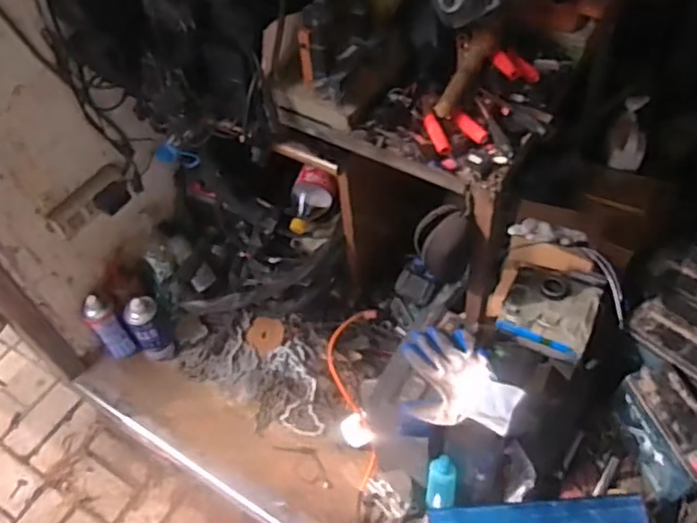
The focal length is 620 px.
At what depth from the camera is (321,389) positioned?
1228 millimetres

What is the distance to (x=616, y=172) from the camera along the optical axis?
1.25 m

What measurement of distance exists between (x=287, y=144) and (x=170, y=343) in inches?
21.27

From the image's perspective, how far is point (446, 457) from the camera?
96.4 cm

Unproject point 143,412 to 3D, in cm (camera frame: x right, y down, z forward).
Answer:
(-40.2, 29.5, 124.4)

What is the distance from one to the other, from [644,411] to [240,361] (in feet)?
2.49

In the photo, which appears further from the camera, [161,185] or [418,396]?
[161,185]

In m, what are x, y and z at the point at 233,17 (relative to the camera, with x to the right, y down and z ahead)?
(-0.156, -0.333, 0.845)

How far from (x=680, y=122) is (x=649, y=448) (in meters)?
0.80

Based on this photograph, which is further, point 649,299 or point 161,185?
point 161,185

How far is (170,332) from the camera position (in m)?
1.30

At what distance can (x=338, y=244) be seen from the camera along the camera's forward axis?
3.741ft

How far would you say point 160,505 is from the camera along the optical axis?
4.713 feet

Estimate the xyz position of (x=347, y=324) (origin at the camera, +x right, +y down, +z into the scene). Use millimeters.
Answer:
(-1, 123, 1227)

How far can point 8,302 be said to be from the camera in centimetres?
114.7

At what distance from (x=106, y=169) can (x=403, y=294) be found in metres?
0.61

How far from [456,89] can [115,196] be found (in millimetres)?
642

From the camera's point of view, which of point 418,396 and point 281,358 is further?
point 281,358

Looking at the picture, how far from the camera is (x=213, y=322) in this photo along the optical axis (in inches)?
52.23

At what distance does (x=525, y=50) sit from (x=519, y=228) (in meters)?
0.30

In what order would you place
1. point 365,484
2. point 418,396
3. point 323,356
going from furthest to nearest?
1. point 323,356
2. point 365,484
3. point 418,396

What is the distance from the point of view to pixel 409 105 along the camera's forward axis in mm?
906

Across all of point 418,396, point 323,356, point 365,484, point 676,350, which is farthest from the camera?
point 323,356
